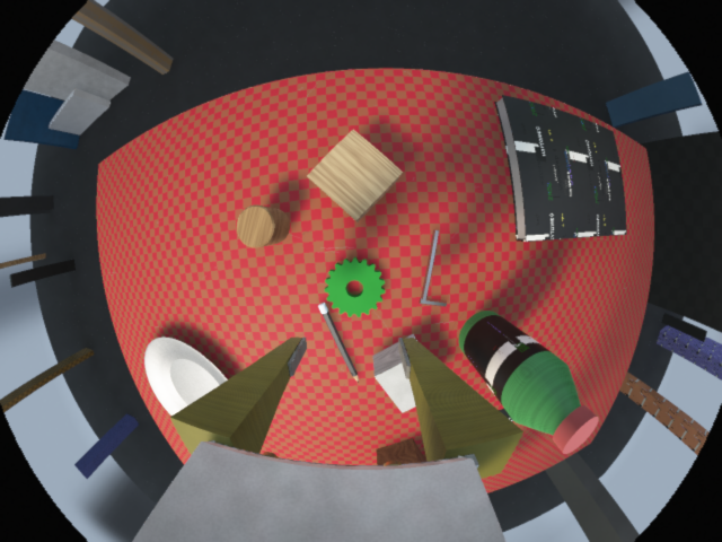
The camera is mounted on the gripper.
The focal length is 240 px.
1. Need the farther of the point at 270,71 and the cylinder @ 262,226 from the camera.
The more distant is the point at 270,71.
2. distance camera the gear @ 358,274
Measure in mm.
Estimated at 212 millimeters.
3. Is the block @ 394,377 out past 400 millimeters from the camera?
Nope
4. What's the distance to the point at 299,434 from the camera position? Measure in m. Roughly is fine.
0.26 meters from the camera.
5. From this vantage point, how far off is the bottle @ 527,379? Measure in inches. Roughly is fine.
The bottle @ 527,379 sits about 5 inches away.
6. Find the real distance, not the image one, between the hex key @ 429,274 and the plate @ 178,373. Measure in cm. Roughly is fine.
approx 35 centimeters
